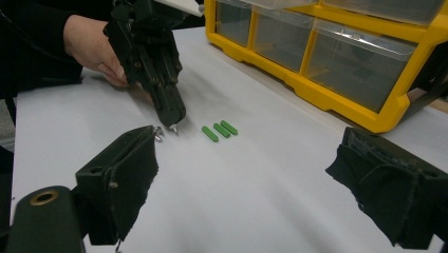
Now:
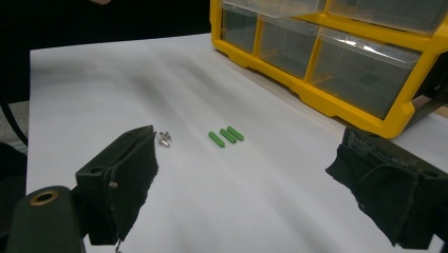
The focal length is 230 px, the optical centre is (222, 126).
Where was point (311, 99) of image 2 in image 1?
[306, 93]
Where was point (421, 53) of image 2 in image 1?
[416, 44]
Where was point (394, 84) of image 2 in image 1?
[390, 77]
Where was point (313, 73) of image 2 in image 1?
[308, 66]
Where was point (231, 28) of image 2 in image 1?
[226, 22]
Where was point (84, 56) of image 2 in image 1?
hidden
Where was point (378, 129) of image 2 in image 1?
[373, 122]
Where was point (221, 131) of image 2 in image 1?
[214, 125]
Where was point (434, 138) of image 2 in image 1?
[429, 131]
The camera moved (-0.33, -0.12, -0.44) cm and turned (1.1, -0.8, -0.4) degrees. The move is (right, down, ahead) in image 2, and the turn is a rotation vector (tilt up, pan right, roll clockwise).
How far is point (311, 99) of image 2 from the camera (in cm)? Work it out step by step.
Same point in image 1: (306, 93)
Lens distortion: small
Without the rotation = (306, 93) rotated by (-1.1, 0.8, 0.4) degrees = (310, 98)
Disparity in x = 310 − 311 = -1 px, too small to triangulate
Depth by eye ≈ 32.8 cm
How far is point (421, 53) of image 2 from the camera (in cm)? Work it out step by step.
Same point in image 1: (416, 44)
Lens distortion: small
Without the rotation = (416, 44) rotated by (-1.1, 0.8, 0.4) degrees = (421, 49)
Disparity in y = 49 − 53 = -4 px, too small to triangulate
Depth by eye ≈ 21.7 cm
